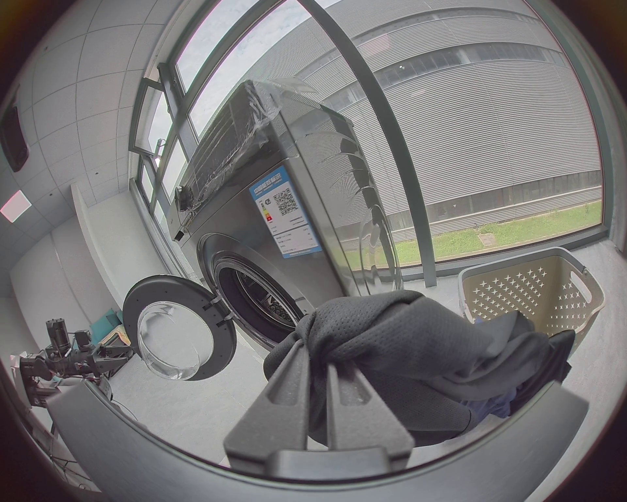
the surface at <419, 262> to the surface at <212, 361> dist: 1.16 m
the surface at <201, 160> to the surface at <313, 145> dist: 0.19 m
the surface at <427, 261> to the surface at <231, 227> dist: 0.87 m
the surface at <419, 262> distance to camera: 0.93 m
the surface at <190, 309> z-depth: 0.47 m
